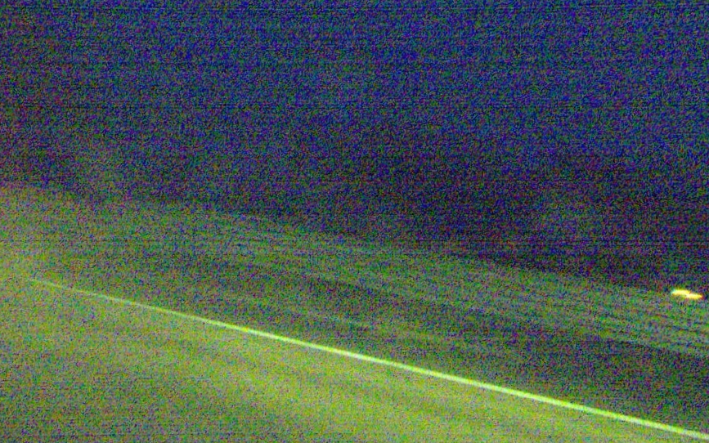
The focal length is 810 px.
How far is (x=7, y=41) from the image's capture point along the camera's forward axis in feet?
137

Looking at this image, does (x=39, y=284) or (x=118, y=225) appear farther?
(x=118, y=225)

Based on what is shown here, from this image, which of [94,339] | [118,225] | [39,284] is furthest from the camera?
[118,225]

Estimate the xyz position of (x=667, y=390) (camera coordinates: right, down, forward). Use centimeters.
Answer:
(412, 215, 1096)

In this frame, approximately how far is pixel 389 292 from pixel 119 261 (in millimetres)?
5931

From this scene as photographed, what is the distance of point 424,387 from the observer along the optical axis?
900 centimetres

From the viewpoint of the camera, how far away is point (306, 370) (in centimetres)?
867

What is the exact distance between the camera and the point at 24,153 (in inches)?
1554

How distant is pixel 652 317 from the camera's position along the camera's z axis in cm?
1123

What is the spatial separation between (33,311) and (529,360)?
6798 mm

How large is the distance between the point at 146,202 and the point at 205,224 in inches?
123

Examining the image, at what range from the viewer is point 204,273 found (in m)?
14.8

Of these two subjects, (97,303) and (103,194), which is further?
(103,194)

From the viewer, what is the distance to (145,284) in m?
14.8

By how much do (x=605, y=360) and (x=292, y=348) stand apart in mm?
4711

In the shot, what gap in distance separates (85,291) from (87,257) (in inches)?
164

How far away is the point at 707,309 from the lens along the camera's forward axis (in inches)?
432

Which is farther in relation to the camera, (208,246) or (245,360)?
(208,246)

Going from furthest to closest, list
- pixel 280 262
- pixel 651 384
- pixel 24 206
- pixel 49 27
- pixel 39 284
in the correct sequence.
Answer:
1. pixel 49 27
2. pixel 24 206
3. pixel 280 262
4. pixel 39 284
5. pixel 651 384

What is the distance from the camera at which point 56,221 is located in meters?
16.8

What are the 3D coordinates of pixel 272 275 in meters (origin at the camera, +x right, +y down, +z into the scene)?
(-1.48, 0.93, 14.38)

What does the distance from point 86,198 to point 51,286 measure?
6.21m

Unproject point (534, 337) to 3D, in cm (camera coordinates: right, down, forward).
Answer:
(280, 176, 1285)
